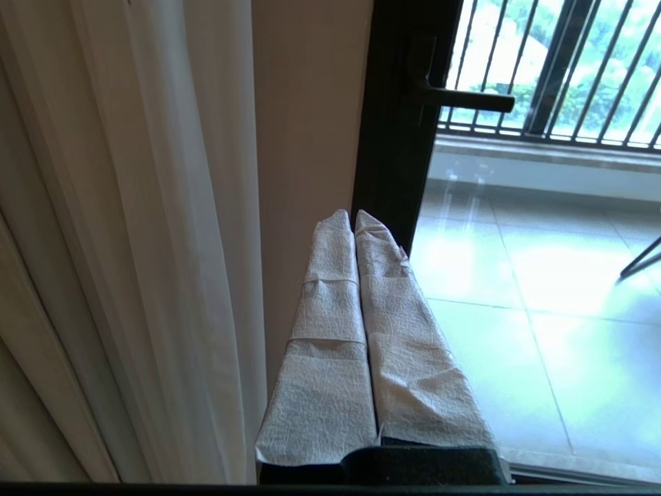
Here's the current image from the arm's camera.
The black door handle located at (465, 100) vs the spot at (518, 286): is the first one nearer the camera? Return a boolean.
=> true
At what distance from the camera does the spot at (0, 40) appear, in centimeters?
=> 38.5 centimeters
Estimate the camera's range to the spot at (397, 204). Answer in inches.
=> 27.3 inches
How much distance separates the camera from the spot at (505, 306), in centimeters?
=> 172.4 centimeters
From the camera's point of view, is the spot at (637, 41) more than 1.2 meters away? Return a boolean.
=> true
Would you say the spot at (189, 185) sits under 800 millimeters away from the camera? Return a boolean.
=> true
